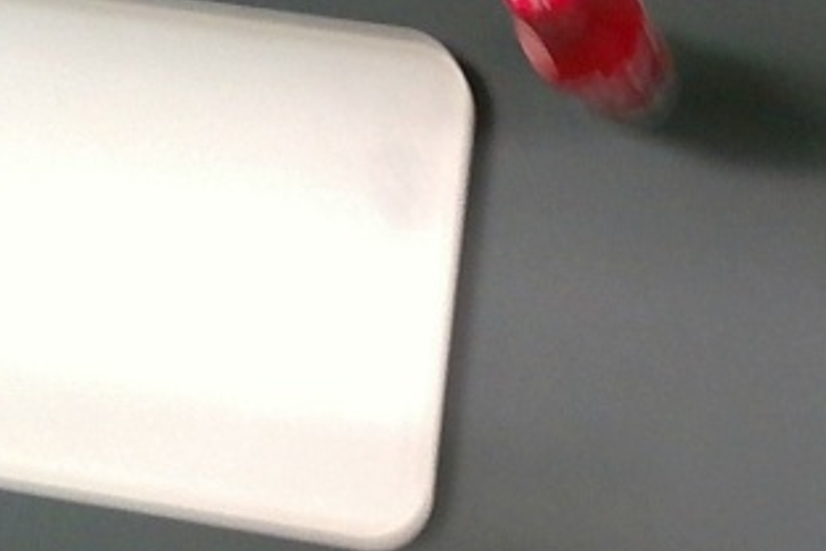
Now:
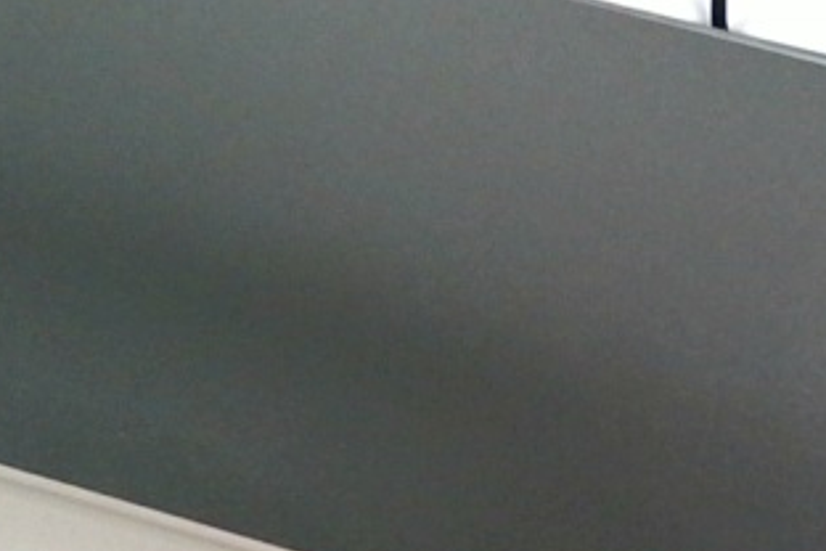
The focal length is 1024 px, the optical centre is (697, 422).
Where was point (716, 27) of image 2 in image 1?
out of view
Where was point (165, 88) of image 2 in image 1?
out of view
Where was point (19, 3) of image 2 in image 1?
out of view
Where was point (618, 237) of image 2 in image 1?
out of view
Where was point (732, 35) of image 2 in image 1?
out of view
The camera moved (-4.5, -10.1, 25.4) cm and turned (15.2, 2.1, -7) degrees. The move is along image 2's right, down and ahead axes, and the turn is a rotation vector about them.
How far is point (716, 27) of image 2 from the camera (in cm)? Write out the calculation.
Match in image 1: out of view, so can't triangulate
Depth ≈ 31.6 cm
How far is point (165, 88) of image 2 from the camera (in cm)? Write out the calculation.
Match in image 1: out of view, so can't triangulate
Depth ≈ 31.1 cm
